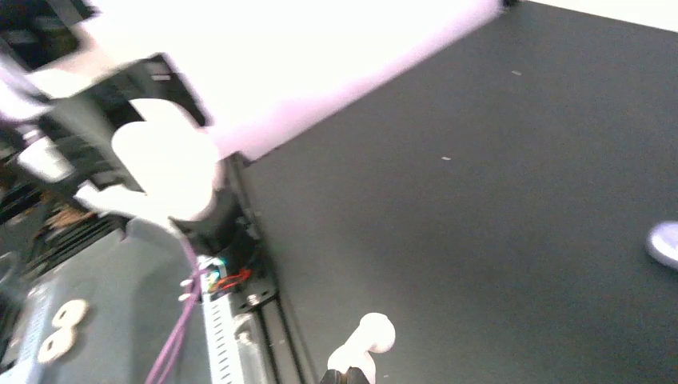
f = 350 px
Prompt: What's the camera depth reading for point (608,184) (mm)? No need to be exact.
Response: 411

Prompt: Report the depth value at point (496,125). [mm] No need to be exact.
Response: 541

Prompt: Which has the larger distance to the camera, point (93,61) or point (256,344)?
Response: point (256,344)

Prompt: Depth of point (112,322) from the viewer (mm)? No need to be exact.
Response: 581

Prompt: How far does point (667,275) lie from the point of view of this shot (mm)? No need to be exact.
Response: 332

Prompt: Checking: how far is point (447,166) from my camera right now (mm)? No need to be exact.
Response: 524

